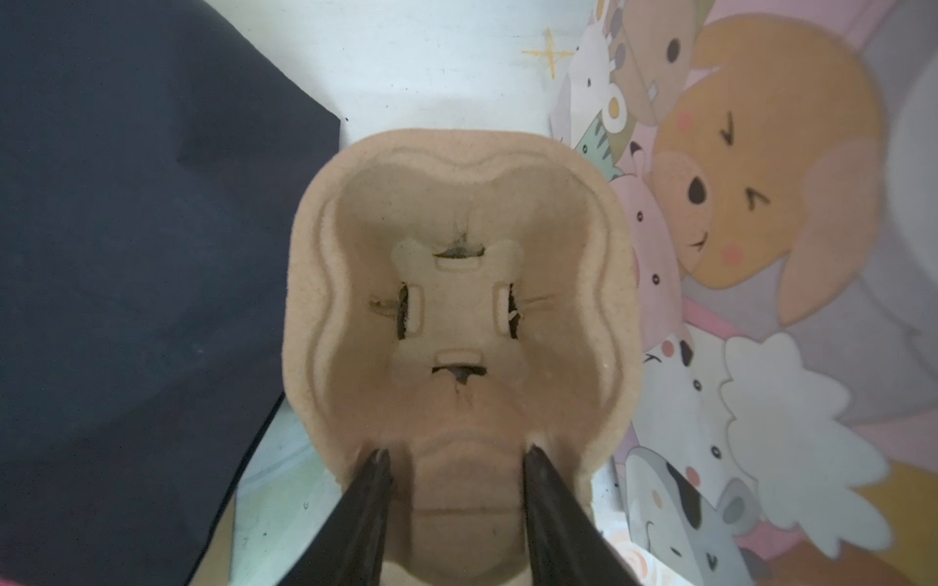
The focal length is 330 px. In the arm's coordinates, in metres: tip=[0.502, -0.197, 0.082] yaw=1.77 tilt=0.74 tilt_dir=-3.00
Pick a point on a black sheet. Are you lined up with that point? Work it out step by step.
Black sheet: at (164, 143)
Where the gripper would land if it went straight down: (454, 472)
Gap right in the picture ≈ -0.103 m
Gap up in the picture ≈ 0.100 m
Picture right, in the arm's axes = (cos(yaw), sin(yaw)) = (cos(1.77), sin(1.77)) = (-0.198, 0.980)
Picture up, in the arm's axes = (-sin(yaw), cos(yaw)) = (-0.980, -0.198)
Move = gap right * picture right + gap up * picture up = -0.103 * (-0.198, 0.980) + 0.100 * (-0.980, -0.198) = (-0.078, -0.121) m
Goal = tip + move = (0.502, -0.197) + (-0.078, -0.121) = (0.424, -0.318) m
Length of the move = sqrt((-0.078)^2 + (-0.121)^2) = 0.144 m
Lined up (within 0.02 m)? 0.144 >= 0.02, so no
